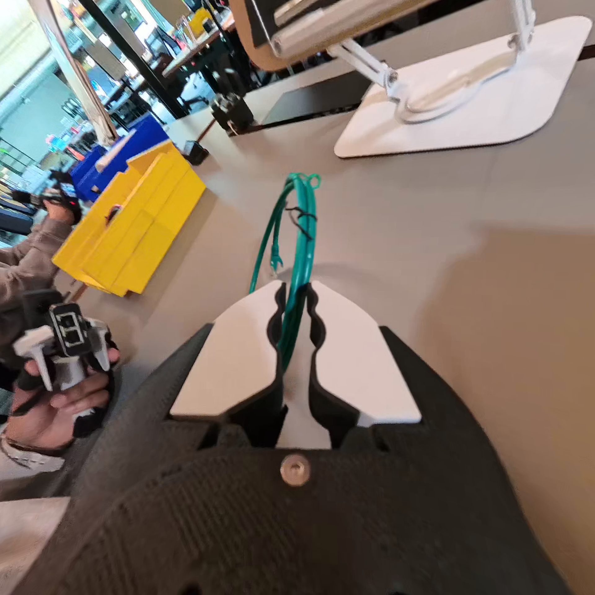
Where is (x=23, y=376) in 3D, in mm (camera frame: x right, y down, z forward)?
(-283, 82, 257)

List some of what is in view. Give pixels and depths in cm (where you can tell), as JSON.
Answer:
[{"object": "switch", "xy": [69, 330], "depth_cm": 24.1}, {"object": "beige table", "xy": [451, 289], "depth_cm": 19.6}, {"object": "coiled green ethernet cord", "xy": [302, 251]}, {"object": "blue bin", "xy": [129, 145], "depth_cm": 72.0}]

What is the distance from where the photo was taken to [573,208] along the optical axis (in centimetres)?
17.8

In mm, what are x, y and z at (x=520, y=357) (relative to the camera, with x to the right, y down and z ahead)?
(140, 38, 156)

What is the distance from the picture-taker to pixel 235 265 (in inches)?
14.13

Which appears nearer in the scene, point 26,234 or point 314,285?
point 314,285

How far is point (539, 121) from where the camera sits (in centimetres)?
21.7

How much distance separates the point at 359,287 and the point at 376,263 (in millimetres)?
28

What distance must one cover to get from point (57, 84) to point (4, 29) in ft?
2.336

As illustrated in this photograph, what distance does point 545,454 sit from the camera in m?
0.133

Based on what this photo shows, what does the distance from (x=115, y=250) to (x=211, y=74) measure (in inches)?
127.64

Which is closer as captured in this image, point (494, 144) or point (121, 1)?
point (494, 144)

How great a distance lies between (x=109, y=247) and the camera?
408 mm

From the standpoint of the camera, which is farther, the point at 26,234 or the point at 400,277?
the point at 26,234

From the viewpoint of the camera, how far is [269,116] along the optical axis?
0.544 metres

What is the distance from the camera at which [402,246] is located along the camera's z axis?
0.771 feet

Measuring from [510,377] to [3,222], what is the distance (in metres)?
2.699

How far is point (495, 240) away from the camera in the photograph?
0.195 m
